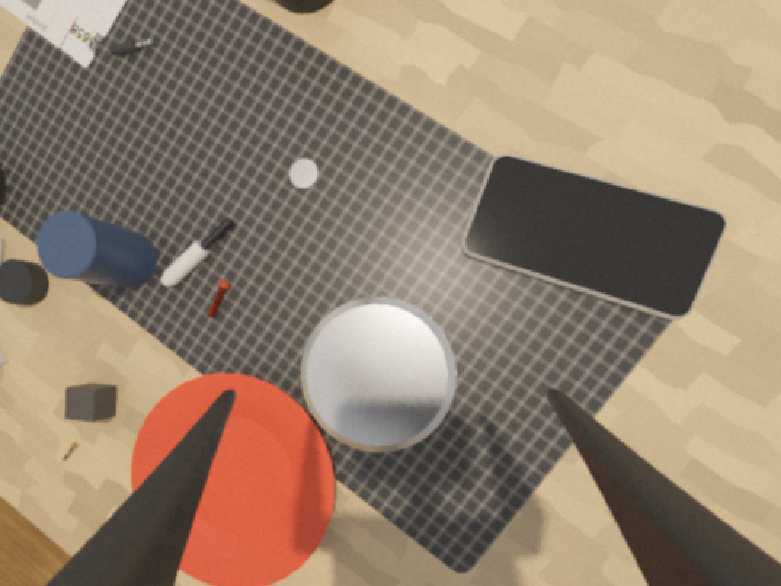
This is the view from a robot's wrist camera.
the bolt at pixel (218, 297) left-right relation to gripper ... left
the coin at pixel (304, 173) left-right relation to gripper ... left
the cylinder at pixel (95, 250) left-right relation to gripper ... left
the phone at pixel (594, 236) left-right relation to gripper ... right
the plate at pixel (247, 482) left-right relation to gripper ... left
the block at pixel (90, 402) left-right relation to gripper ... left
